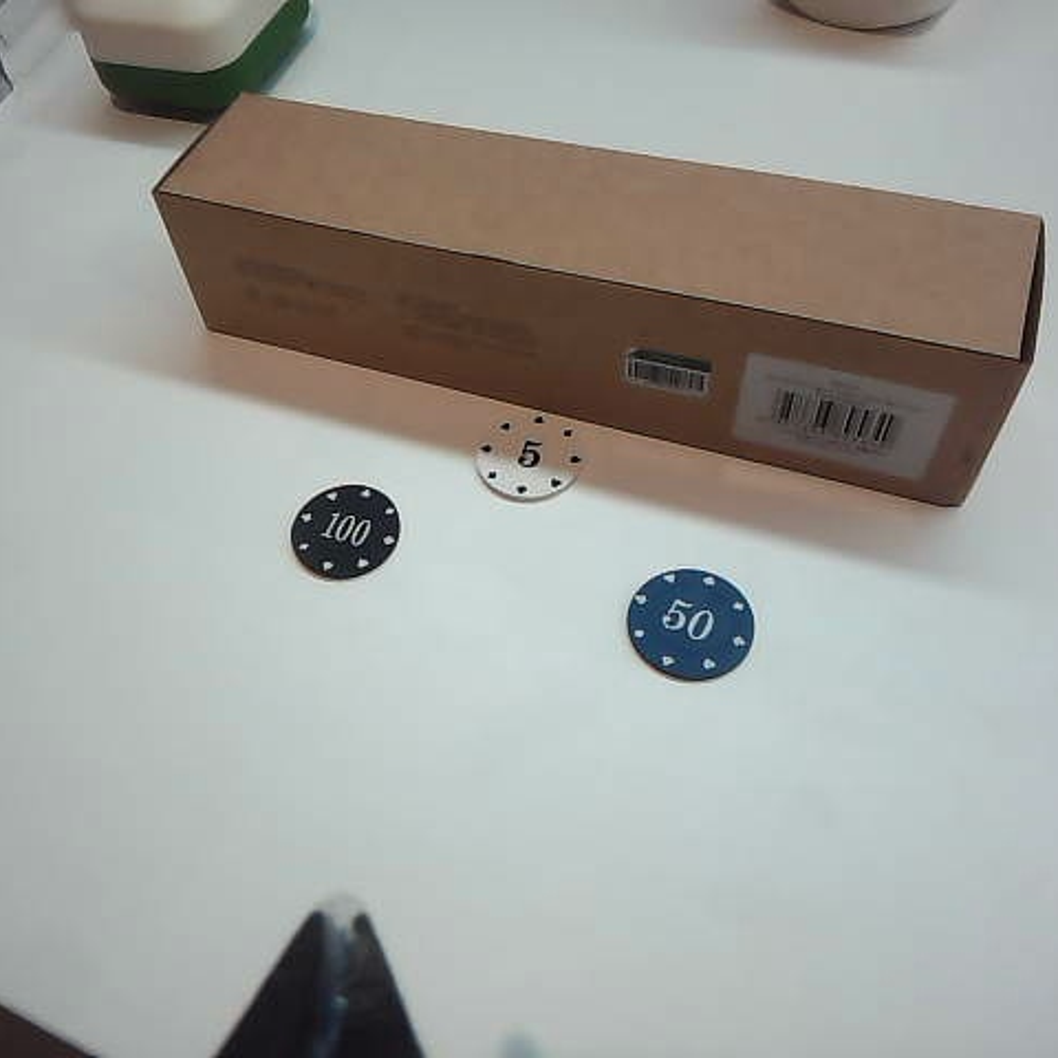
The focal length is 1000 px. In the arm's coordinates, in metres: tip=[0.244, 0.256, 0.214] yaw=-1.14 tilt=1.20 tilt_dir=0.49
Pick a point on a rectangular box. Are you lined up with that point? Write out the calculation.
Rectangular box: at (596, 245)
Going straight down, the gripper lands: below the picture
Error right in the picture: about 0.041 m
Error up in the picture: about 0.238 m
Picture right, in the arm's axes = (cos(yaw), sin(yaw)) = (cos(-1.14), sin(-1.14)) = (0.418, -0.909)
Picture up, in the arm's axes = (-sin(yaw), cos(yaw)) = (0.909, 0.418)
Move = error right * picture right + error up * picture up = 0.041 * (0.418, -0.909) + 0.238 * (0.909, 0.418) = (0.233, 0.062) m
New position = tip + move = (0.244, 0.256) + (0.233, 0.062) = (0.477, 0.318) m
Length of the move = sqrt(0.233^2 + 0.062^2) = 0.241 m
Lined up (within 0.02 m)? 0.241 >= 0.02, so no
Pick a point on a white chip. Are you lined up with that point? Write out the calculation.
White chip: at (530, 459)
Going straight down, the gripper lands: below the picture
Error right in the picture: about 0.015 m
Error up in the picture: about 0.207 m
Picture right, in the arm's axes = (cos(yaw), sin(yaw)) = (cos(-1.14), sin(-1.14)) = (0.418, -0.909)
Picture up, in the arm's axes = (-sin(yaw), cos(yaw)) = (0.909, 0.418)
Move = error right * picture right + error up * picture up = 0.015 * (0.418, -0.909) + 0.207 * (0.909, 0.418) = (0.194, 0.073) m
New position = tip + move = (0.244, 0.256) + (0.194, 0.073) = (0.438, 0.329) m
Length of the move = sqrt(0.194^2 + 0.073^2) = 0.207 m
Lined up (within 0.02 m)? 0.207 >= 0.02, so no
